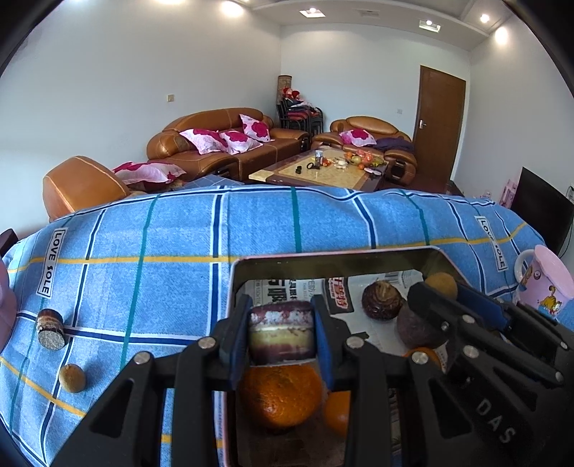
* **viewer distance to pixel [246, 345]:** 94 millimetres
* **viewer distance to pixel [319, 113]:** 3273 millimetres
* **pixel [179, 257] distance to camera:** 191 millimetres
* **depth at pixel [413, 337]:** 129 millimetres
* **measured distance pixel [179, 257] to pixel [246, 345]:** 131 millimetres
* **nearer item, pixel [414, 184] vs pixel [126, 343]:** pixel [126, 343]
